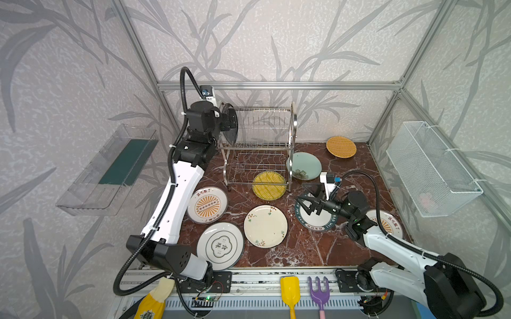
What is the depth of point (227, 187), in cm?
100.8
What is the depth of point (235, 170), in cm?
110.2
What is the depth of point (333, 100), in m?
1.069
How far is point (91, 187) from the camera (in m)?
0.642
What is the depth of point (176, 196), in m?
0.441
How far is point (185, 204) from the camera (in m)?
0.459
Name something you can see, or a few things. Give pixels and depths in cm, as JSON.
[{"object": "orange woven plate", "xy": [338, 146], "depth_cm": 123.1}]
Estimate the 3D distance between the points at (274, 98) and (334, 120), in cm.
39.7
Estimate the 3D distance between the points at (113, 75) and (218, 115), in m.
0.467
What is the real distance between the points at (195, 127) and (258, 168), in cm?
65.9
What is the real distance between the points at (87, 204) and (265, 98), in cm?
85.0
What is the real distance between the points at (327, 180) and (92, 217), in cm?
78.8
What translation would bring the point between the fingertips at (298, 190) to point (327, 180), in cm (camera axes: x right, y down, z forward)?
8.5, -4.3, -7.4
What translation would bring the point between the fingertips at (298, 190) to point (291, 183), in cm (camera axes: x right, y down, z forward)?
-0.1, -0.1, 22.4
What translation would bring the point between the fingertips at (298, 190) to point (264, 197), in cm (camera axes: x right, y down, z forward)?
-13.6, 7.3, 24.4
